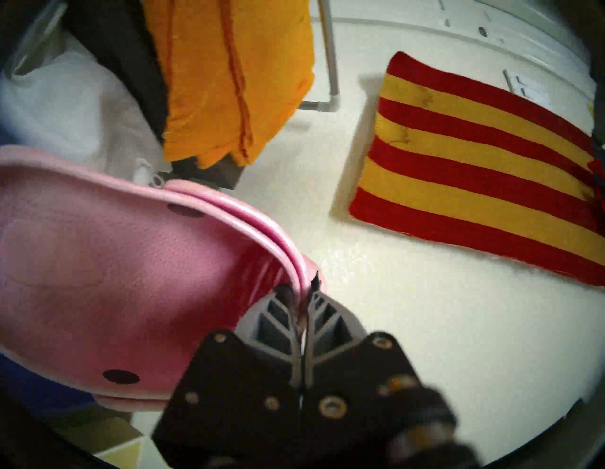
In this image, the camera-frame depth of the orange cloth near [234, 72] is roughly 16 centimeters.
